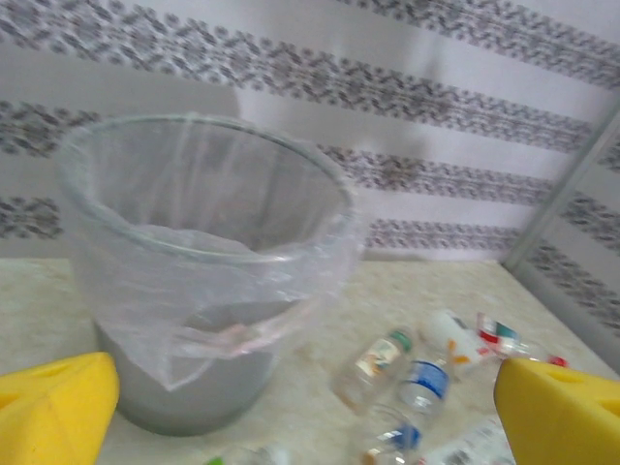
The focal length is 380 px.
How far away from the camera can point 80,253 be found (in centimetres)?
27.0

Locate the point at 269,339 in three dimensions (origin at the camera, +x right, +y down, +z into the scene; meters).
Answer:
(-0.028, 0.085, 0.312)

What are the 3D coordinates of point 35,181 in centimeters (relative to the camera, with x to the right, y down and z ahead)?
(-36.3, -7.3, 51.0)

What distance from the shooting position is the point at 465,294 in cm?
80.7

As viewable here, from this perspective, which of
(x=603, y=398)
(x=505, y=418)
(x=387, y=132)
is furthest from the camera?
(x=387, y=132)

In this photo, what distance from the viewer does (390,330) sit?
0.654 m

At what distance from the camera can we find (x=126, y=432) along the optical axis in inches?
16.07

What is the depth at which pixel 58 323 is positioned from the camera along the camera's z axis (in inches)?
19.44

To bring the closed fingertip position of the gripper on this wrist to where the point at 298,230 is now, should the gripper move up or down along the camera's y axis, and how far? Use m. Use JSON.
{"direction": "up", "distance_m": 0.041}

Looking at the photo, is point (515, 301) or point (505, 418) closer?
point (505, 418)

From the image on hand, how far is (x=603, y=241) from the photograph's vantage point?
790 mm

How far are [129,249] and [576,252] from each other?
930mm

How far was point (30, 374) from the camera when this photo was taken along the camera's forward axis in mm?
79

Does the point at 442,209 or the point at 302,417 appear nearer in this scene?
the point at 302,417

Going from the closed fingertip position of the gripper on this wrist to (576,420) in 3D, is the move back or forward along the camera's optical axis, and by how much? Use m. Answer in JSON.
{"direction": "back", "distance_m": 0.025}

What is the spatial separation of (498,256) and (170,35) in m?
0.882

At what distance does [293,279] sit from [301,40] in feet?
1.265

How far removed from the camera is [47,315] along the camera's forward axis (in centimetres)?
49.9

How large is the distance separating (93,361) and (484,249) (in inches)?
38.56

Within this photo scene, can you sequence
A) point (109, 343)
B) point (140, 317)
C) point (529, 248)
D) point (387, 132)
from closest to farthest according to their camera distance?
point (140, 317) → point (109, 343) → point (387, 132) → point (529, 248)

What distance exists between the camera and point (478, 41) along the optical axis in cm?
59.7

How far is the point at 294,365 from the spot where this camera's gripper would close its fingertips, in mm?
473

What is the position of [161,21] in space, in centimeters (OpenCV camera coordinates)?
(-17.0, -25.6, 45.1)

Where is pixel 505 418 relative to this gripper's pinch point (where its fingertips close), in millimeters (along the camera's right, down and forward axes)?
(48, 10, -2)

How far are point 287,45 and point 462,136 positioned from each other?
0.376 meters

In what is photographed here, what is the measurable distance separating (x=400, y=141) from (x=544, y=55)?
28.9 cm

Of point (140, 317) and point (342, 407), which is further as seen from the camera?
point (342, 407)
